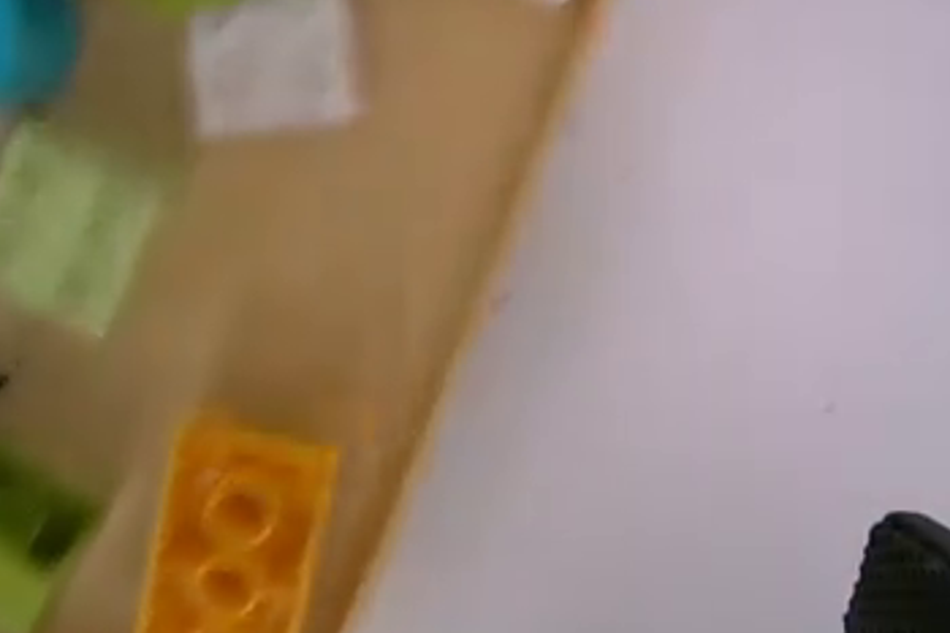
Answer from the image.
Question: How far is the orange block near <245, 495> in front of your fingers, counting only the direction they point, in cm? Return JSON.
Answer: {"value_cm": 9}

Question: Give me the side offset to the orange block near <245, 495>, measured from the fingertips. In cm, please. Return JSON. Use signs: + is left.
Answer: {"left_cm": 2}

